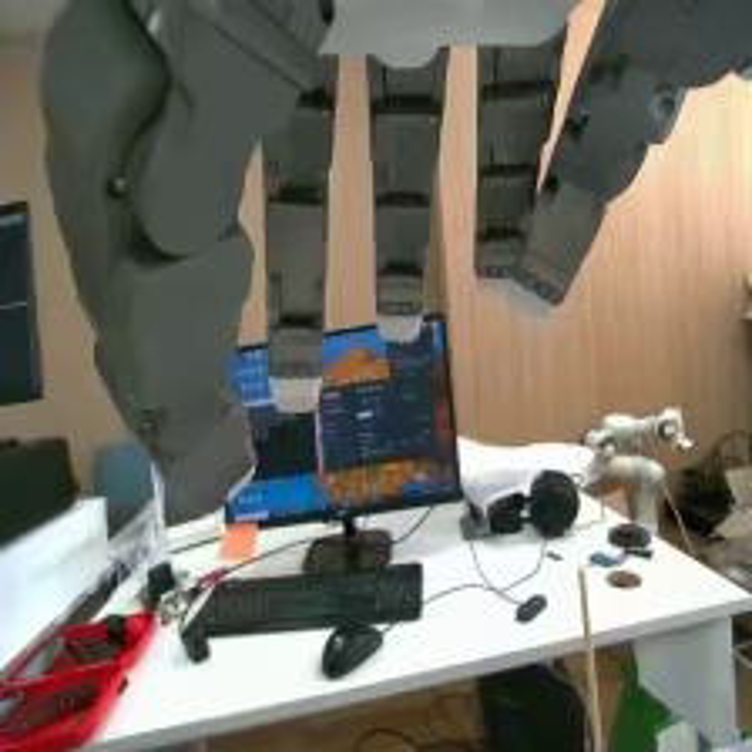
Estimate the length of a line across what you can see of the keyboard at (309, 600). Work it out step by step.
True size: about 43.8 cm
Edge pixels: (202, 610), (422, 591)
Apparent size = sqrt((422 - 202)^2 + (610 - 591)^2) = 221 px
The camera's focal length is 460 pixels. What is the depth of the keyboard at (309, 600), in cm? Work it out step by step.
Distance from the camera = focal length * true size / apparent size = 460 * 43.8 / 221 = 91.2 cm
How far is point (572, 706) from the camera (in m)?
0.982
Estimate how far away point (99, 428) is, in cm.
263.7
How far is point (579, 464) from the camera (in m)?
1.164
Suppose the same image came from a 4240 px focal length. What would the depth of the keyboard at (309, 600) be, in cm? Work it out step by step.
Distance from the camera = focal length * true size / apparent size = 4240 * 43.8 / 221 = 840.3 cm
